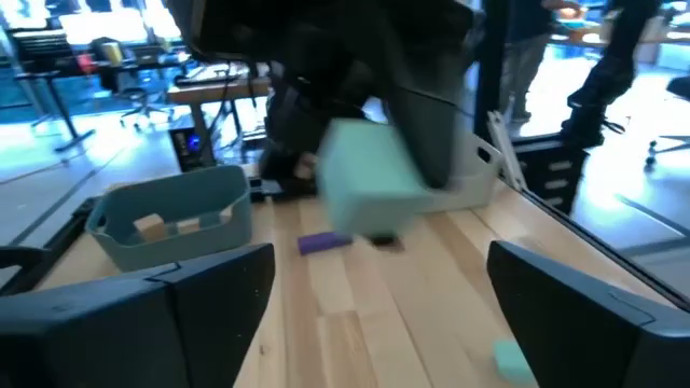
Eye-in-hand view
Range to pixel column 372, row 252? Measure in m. 0.472 m
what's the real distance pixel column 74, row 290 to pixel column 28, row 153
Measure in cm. 471.1 cm
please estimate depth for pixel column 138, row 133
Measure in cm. 391.7 cm
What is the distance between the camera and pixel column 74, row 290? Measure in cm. 5.5 cm
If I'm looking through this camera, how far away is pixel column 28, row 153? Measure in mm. 3492 mm
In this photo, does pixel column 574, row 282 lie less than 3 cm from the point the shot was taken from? no
